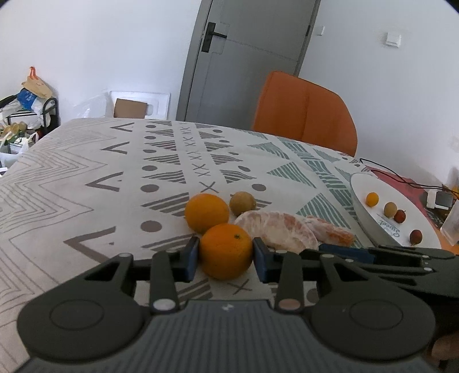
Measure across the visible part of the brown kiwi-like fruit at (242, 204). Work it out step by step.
Real span ≈ 2.1 cm
Edge pixels: (237, 192), (245, 211)
Span in pixels = √((245 - 237)² + (211 - 192)²) = 21 px
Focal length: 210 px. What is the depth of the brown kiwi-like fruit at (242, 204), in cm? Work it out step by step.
Depth = focal length × real span / span in pixels = 210 × 2.1 / 21 = 21.0 cm
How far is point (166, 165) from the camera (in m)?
0.256
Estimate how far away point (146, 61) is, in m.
1.219
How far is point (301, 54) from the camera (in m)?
1.387
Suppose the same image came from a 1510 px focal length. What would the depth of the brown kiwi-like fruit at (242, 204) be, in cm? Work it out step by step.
Depth = focal length × real span / span in pixels = 1510 × 2.1 / 21 = 151.0 cm
